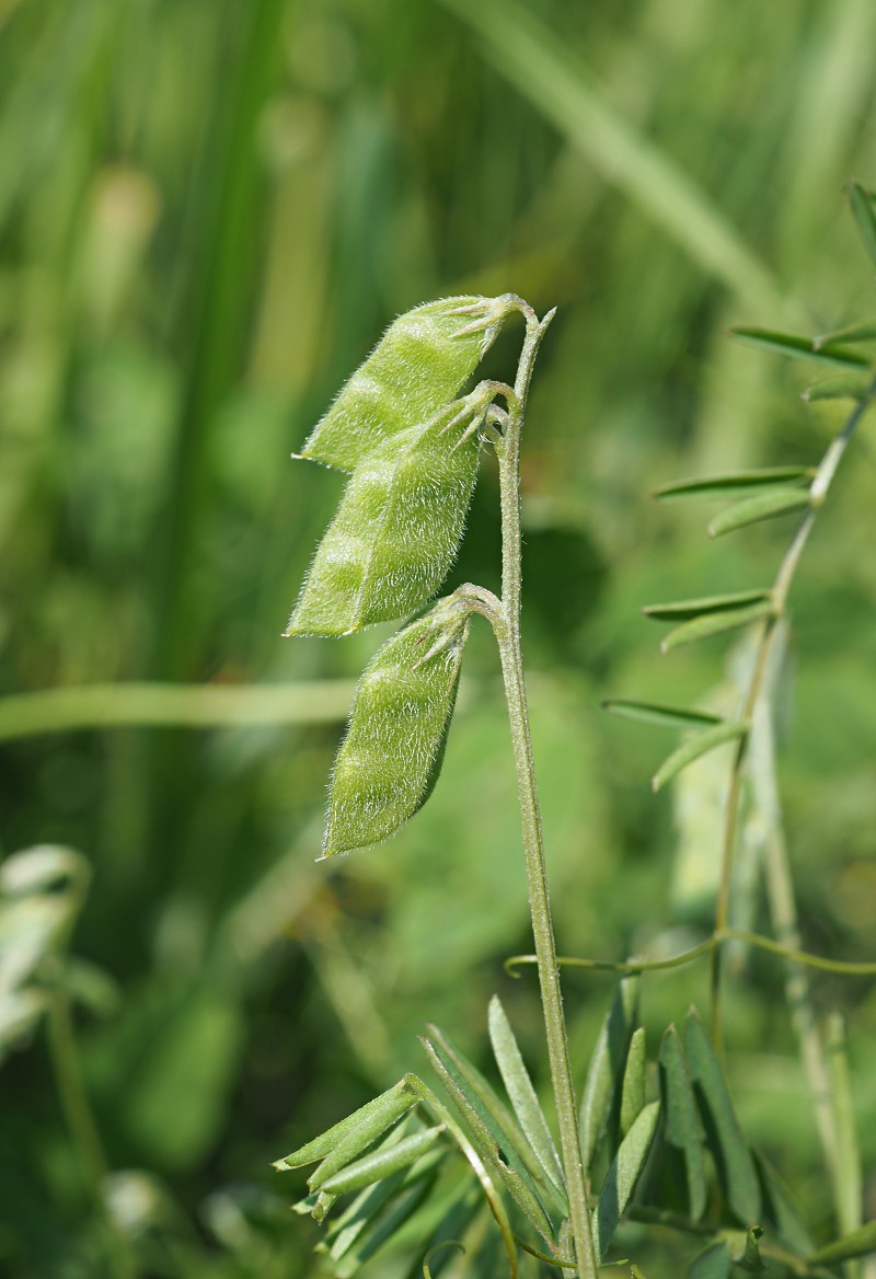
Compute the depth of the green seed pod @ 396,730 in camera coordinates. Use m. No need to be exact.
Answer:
Approximately 0.07 m.
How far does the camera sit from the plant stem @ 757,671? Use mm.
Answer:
Roughly 84 mm.
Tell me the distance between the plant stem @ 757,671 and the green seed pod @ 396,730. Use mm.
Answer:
About 23 mm, straight-line.
